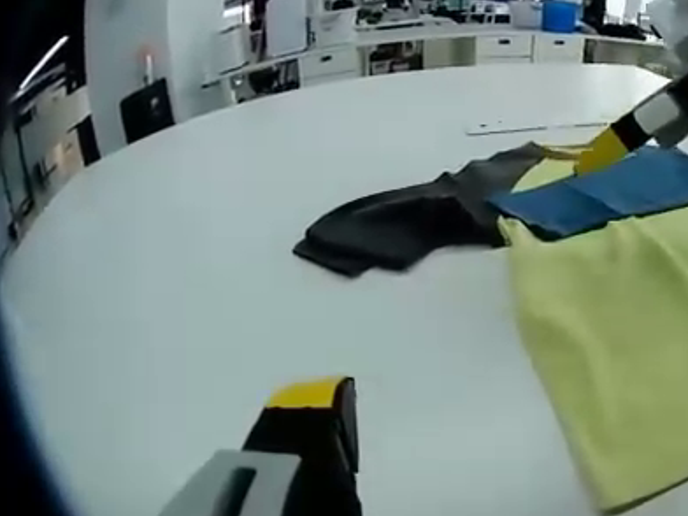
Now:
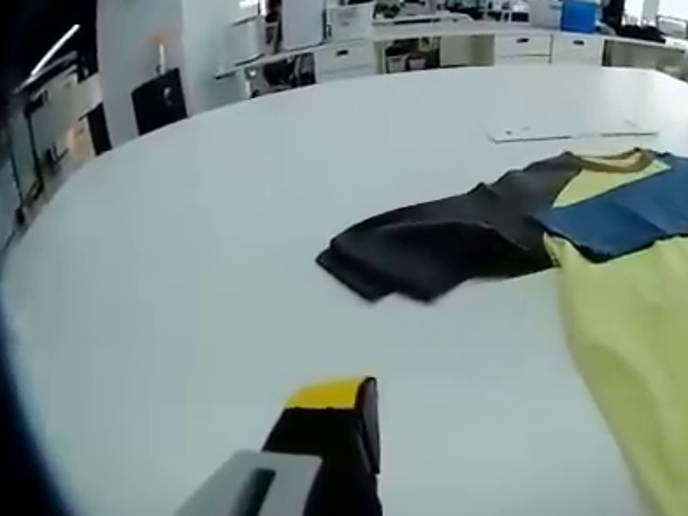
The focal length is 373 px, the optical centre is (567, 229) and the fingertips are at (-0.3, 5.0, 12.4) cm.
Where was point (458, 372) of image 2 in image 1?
[418, 343]
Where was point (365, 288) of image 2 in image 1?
[344, 266]
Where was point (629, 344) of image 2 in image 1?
[573, 318]
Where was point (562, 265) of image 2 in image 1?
[513, 244]
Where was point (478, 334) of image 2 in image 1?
[436, 307]
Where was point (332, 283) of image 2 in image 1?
[309, 268]
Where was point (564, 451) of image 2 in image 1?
[504, 418]
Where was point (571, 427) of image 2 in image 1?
[512, 394]
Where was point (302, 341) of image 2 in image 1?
[281, 322]
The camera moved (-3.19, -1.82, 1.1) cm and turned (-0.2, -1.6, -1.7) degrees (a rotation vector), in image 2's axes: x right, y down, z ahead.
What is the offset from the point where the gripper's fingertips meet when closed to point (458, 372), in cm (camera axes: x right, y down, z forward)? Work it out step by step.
In image 1: (418, 343)
Lens distortion: too large to triangulate
Depth ≈ 21.2 cm
Right of the camera ≈ -6.7 cm
Down from the camera ≈ 8.9 cm
From the fingertips = (right, down, depth) − fingertips = (-6.7, 8.9, 21.2) − (-0.3, 5.0, 12.4) = (-6.4, 3.9, 8.8) cm
Is that point where the fingertips would close? no
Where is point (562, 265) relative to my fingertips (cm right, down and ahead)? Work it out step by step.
In image 1: (513, 244)
Lens distortion: small
Corrected for the turn = (513, 244) rotated by (0.2, 1.6, 1.7) degrees = (523, 241)
Shift in x = 523 − 562 = -39 px
Pixels from centre = 523 − 567 = -44 px
Depth = (focal length × move right − pixels from centre × move ahead) / shift = (373 × (-3.19) − (-44) × 1.1) / (-39) = (-1189.87 − (-48.4)) / (-39) = -1141.47 / (-39) = 29.3 cm
Right of the camera = (x − centre x) × depth / focal length = (562 − 567) × 29.3 / 373 = -0.4 cm
Down from the camera = (y − centre y) × depth / focal length = (265 − 229) × 29.3 / 373 = 2.8 cm
From the fingertips = (right, down, depth) − fingertips = (-0.4, 2.8, 29.3) − (-0.3, 5.0, 12.4) = (-0.1, -2.2, 16.9) cm
Is that point where the fingertips would close? no
